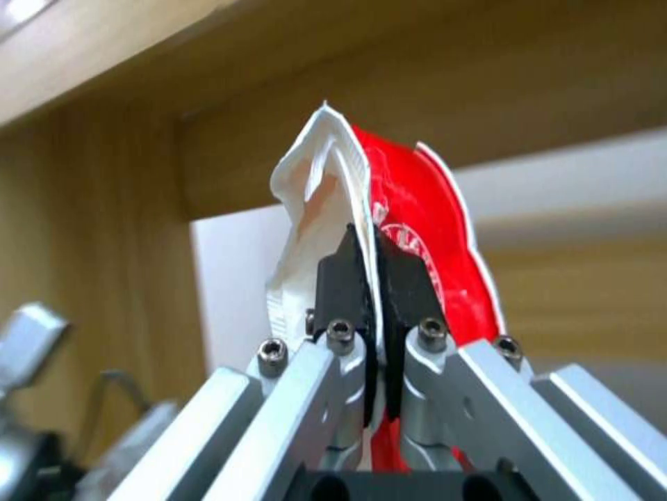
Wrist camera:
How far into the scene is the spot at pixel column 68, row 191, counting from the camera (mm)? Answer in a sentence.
It's 557 mm away.
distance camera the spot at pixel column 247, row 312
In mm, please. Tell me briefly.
Around 1110 mm.
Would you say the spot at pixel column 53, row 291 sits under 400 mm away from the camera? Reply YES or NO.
NO
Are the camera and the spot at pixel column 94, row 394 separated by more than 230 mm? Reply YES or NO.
YES
